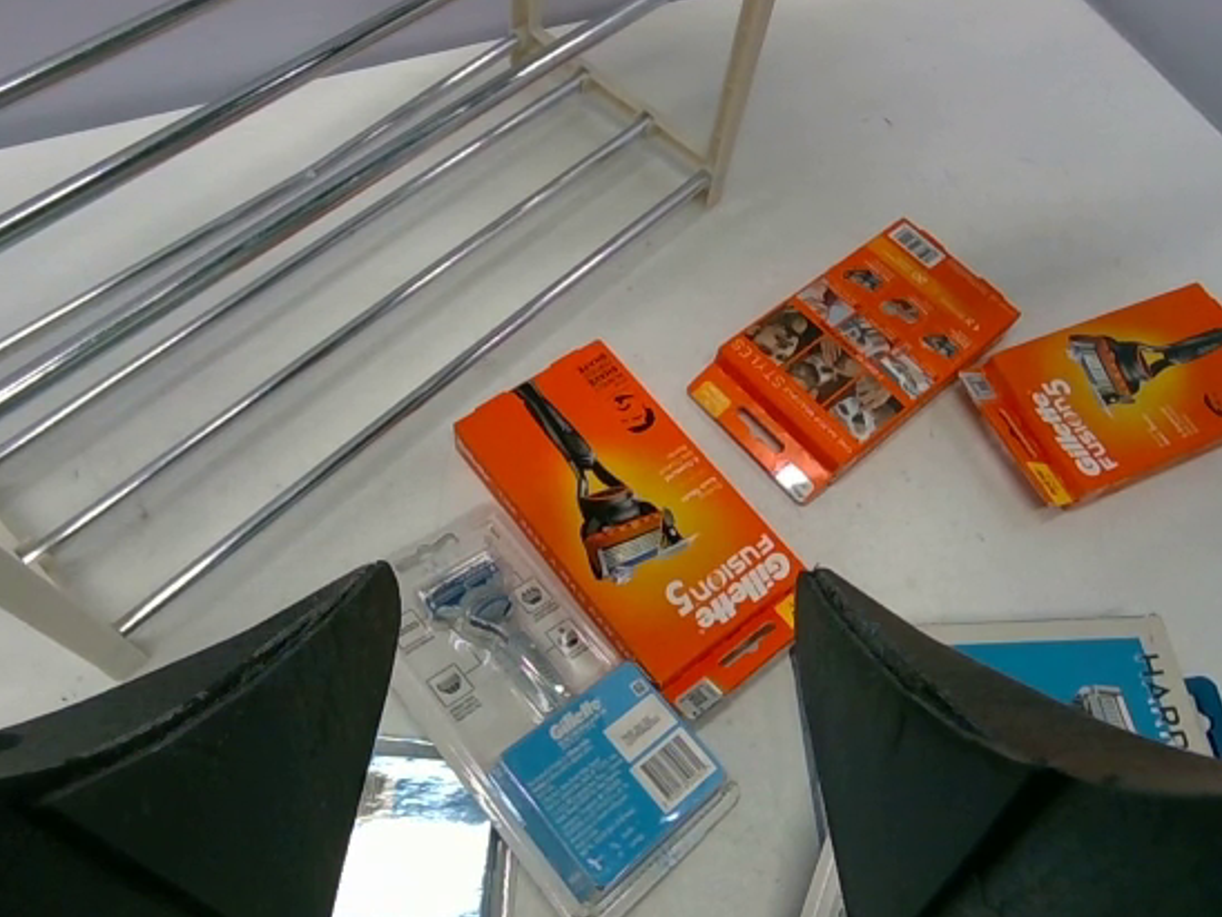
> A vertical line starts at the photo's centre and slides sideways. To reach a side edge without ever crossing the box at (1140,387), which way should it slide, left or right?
Left.
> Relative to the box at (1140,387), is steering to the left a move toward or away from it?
Away from.
